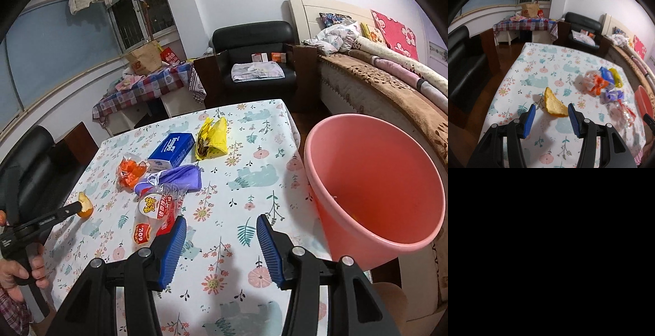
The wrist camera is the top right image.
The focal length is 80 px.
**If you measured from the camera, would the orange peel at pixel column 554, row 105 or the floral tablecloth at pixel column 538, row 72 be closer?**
the orange peel

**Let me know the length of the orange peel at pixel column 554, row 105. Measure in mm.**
55 millimetres

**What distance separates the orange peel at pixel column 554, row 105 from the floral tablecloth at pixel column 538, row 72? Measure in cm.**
10.7 centimetres

